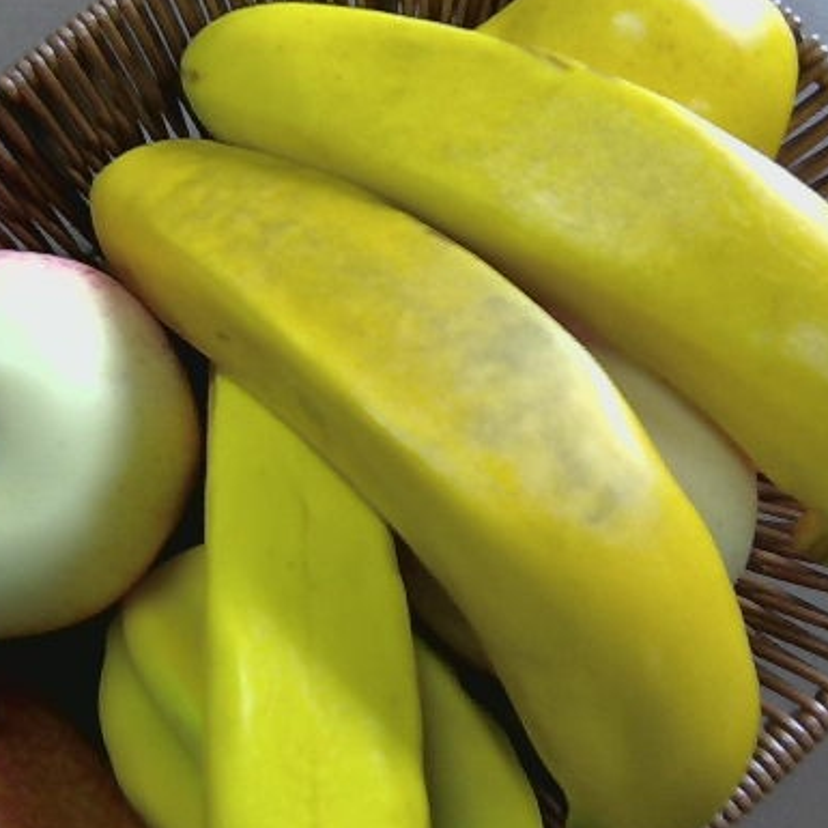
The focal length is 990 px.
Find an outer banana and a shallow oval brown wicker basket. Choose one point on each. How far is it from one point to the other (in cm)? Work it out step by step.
Outer banana: pixel (476, 422), depth: about 15.4 cm
Shallow oval brown wicker basket: pixel (3, 175), depth: about 23.6 cm
Gap in the image plane: about 11.2 cm
Depth gap = 23.6 - 15.4 = 8.2 cm
Distance = sqrt(gap in the image plane^2 + depth gap^2) = sqrt(11.2^2 + 8.2^2) = 13.9 cm
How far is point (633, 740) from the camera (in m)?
0.15
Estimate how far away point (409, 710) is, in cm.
15.8
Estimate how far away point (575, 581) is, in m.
0.15
